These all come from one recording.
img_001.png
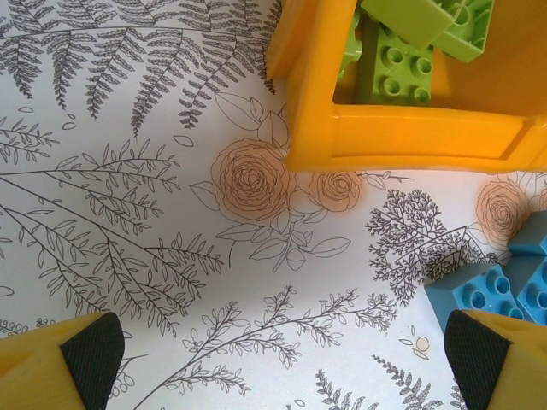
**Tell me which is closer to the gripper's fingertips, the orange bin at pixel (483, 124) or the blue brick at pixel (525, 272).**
the orange bin

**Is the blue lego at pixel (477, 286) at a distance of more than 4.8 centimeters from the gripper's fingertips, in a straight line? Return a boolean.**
true

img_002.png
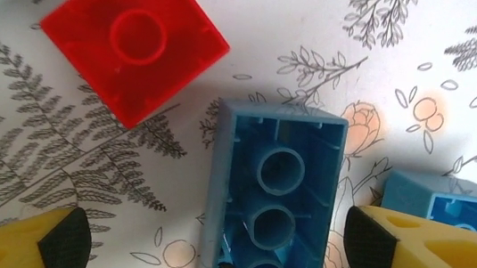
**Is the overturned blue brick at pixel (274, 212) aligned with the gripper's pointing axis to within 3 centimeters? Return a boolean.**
true

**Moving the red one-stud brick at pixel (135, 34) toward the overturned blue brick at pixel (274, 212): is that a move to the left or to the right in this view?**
right

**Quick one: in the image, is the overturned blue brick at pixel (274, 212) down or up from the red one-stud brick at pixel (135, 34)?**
down

